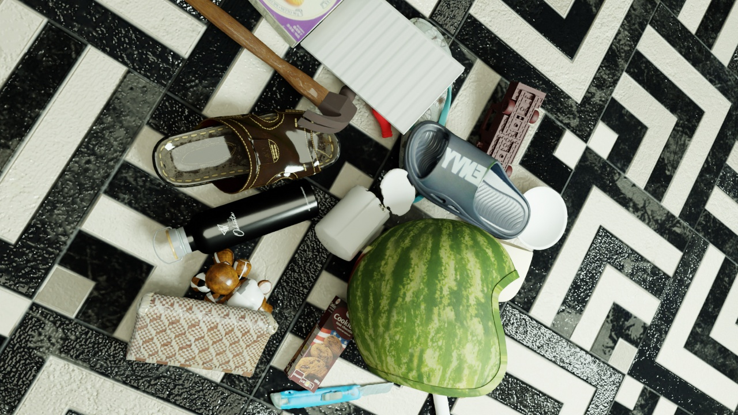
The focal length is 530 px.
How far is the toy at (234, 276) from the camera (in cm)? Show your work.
Edge pixels: (194, 275), (272, 289)
Physical size parallel to the image plane ≈ 11.4 cm
Size in the image = √((272 - 194)² + (289 - 275)²) = 79 px
Distance from the camera = focal length · physical size / size in the image = 530 · 11.4 / 79 = 76.5 cm
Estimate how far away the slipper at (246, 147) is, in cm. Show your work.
Edge pixels: (153, 162), (339, 143)
Physical size parallel to the image plane ≈ 26.6 cm
Size in the image = √((339 - 153)² + (162 - 143)²) = 187 px
Distance from the camera = focal length · physical size / size in the image = 530 · 26.6 / 187 = 75.4 cm
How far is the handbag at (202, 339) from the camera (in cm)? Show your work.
Edge pixels: (136, 311), (275, 332)
Physical size parallel to the image plane ≈ 19.6 cm
Size in the image = √((275 - 136)² + (332 - 311)²) = 141 px
Distance from the camera = focal length · physical size / size in the image = 530 · 19.6 / 141 = 73.7 cm
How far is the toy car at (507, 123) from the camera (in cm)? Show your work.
Edge pixels: (545, 93), (506, 172)
Physical size parallel to the image plane ≈ 15.0 cm
Size in the image = √((545 - 506)² + (172 - 93)²) = 88 px
Distance from the camera = focal length · physical size / size in the image = 530 · 15.0 / 88 = 90.3 cm
